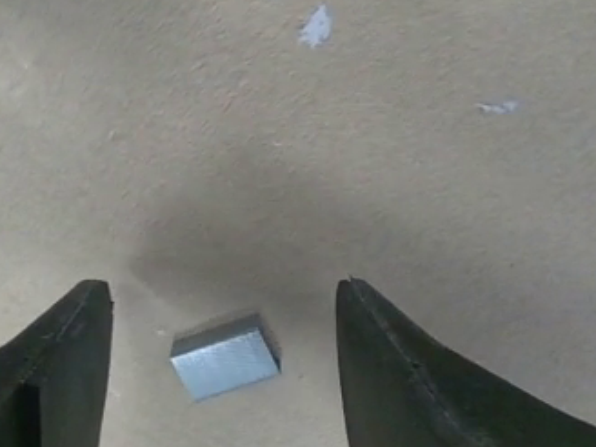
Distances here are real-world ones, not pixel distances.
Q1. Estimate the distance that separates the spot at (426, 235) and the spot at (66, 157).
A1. 7.3 cm

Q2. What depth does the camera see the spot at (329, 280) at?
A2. 16.4 cm

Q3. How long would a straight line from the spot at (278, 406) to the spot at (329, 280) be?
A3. 3.3 cm

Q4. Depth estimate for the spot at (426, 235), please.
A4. 16.0 cm

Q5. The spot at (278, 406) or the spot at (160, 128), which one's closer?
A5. the spot at (160, 128)

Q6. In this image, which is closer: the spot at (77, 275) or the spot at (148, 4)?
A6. the spot at (148, 4)

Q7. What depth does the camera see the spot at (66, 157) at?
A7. 15.3 cm

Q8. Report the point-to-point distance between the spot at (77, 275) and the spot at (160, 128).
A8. 3.8 cm

